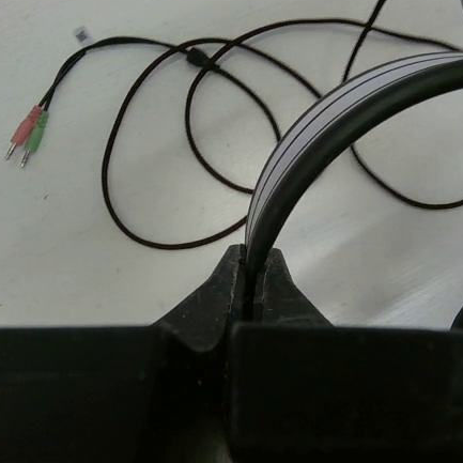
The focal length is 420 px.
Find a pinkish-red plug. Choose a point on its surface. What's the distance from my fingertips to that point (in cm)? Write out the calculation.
Where the fingertips would meet: pixel (258, 257), depth ≈ 14.9 cm
Pinkish-red plug: pixel (18, 139), depth ≈ 32.1 cm
Forward = object depth - fingertip depth = 32.1 - 14.9 = 17.2 cm
Right of the fingertips ≈ -19.1 cm
Down from the fingertips ≈ -7.2 cm
Straight-line distance = √(forward² + right² + down²) = √(17.2² + (-19.1)² + (-7.2)²) = 26.7 cm
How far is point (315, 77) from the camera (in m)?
0.352
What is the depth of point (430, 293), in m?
0.343
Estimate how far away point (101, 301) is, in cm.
32.8
